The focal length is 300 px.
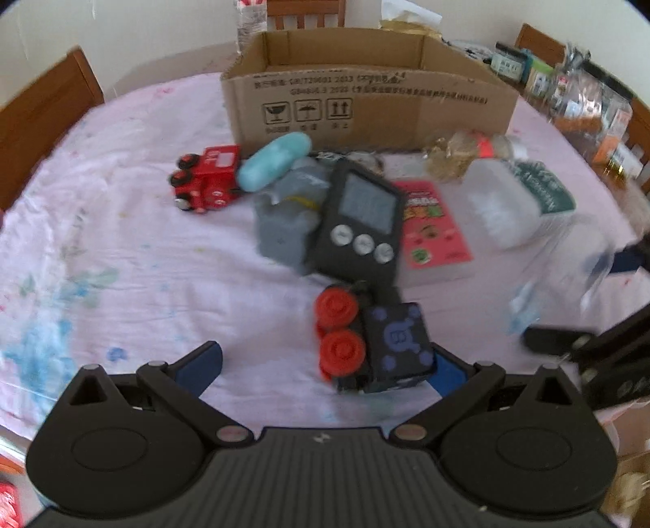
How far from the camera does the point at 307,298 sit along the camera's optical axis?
0.167 meters

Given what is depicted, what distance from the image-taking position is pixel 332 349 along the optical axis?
4.88 inches

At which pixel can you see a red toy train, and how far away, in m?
[206,178], 0.194 m

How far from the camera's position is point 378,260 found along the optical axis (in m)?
0.161

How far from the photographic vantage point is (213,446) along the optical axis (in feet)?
0.186

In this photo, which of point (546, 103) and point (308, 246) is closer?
point (308, 246)

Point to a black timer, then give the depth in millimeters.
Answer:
(362,219), 161 millimeters

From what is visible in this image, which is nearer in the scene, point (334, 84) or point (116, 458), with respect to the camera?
point (116, 458)

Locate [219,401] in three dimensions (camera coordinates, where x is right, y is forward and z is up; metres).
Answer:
(-0.050, 0.134, -0.063)

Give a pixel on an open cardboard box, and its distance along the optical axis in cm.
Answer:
(365, 102), 20.3 cm

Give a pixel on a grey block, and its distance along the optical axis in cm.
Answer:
(284, 227), 15.2 cm

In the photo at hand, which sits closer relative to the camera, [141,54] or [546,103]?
[546,103]

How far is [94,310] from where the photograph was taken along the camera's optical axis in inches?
6.22

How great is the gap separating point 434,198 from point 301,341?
0.136 m

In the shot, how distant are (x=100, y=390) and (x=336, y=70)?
224mm

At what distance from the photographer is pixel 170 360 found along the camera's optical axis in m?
0.144

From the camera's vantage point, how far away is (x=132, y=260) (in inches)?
7.11

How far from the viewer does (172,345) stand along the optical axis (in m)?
0.149

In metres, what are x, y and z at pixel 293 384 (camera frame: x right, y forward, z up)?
(-0.014, 0.140, -0.054)

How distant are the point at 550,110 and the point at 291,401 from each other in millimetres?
617

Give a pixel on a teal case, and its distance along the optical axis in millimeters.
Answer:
[274, 162], 183 millimeters

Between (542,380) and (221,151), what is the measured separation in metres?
0.232
